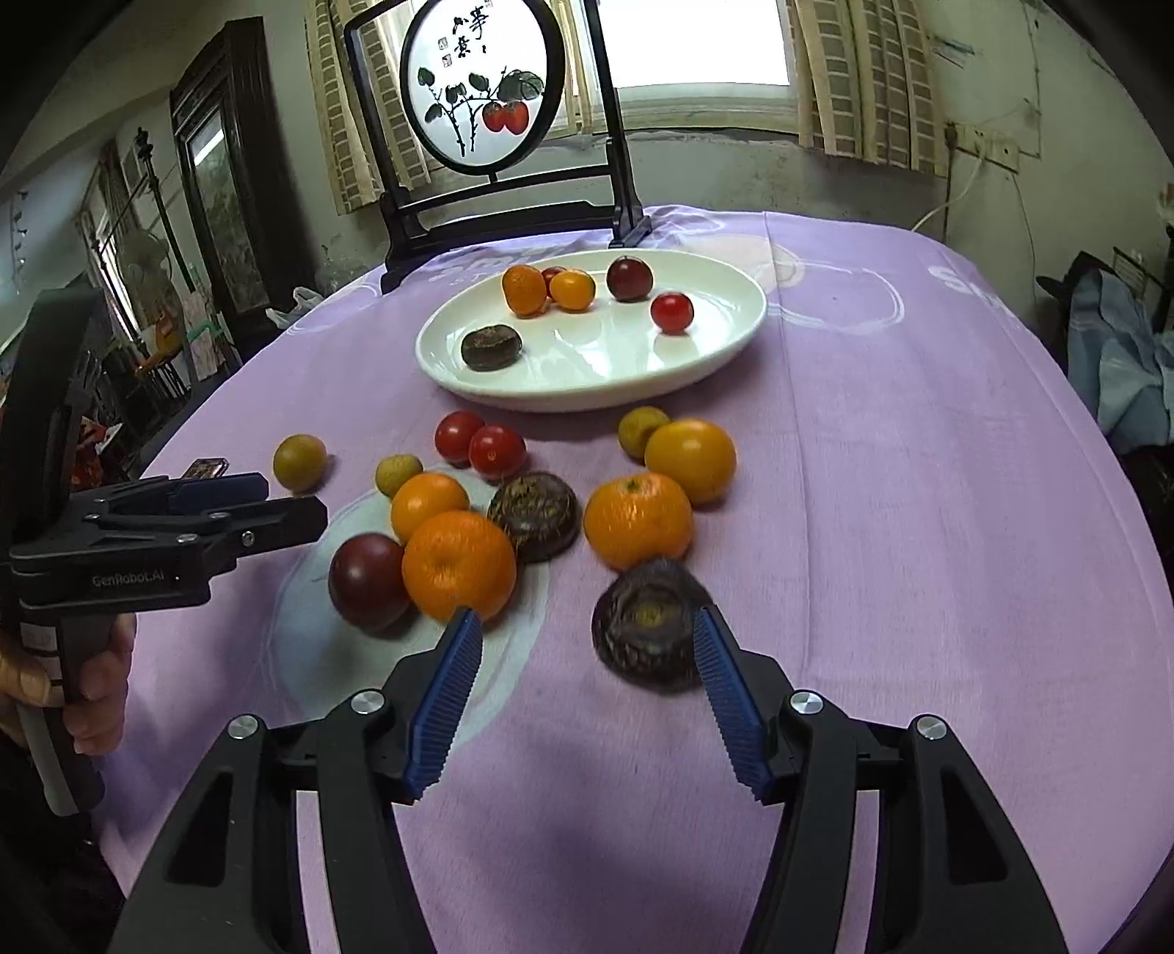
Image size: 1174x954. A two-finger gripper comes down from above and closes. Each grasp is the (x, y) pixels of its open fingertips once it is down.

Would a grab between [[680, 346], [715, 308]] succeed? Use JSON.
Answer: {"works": false, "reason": "slips"}

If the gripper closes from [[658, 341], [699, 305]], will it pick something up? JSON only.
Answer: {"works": true}

